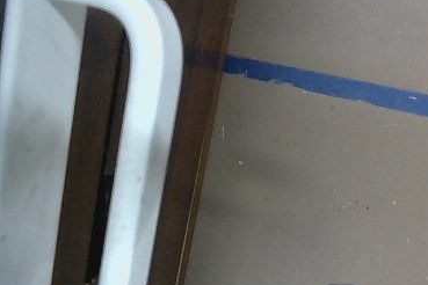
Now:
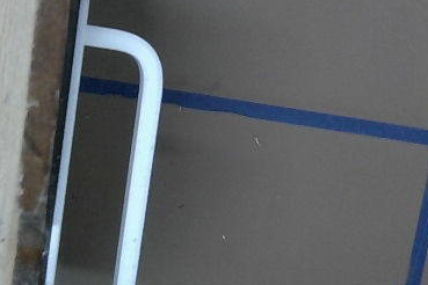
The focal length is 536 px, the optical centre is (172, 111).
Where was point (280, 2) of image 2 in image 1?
out of view
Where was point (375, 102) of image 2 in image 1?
out of view
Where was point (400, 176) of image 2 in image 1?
out of view
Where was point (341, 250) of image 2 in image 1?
out of view
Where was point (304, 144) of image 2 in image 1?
out of view
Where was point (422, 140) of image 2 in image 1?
out of view
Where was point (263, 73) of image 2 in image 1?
out of view
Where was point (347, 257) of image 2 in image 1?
out of view
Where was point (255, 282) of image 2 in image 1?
out of view
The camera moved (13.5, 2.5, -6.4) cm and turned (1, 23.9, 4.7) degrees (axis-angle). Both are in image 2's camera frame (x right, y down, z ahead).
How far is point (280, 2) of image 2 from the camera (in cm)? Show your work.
Same point in image 1: out of view, so can't triangulate
Depth by eye ≈ 32.9 cm
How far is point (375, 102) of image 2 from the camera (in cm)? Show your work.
Same point in image 1: out of view, so can't triangulate
Depth by eye ≈ 33.6 cm
